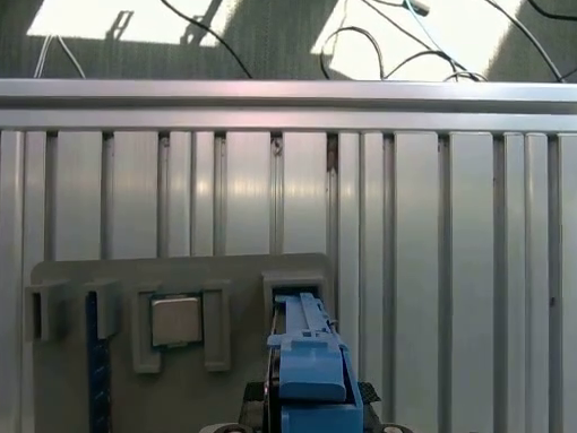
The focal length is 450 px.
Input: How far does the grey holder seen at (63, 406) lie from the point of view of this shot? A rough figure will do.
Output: 30 cm
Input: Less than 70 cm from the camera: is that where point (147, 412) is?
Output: yep
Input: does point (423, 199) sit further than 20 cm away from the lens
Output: yep
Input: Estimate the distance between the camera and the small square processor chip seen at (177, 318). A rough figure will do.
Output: 29 cm
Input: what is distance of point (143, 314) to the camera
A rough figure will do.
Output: 29 cm
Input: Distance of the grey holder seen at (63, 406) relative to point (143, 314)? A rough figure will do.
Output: 9 cm
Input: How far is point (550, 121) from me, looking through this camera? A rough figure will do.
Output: 33 cm
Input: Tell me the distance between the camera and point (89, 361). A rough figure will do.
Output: 27 cm
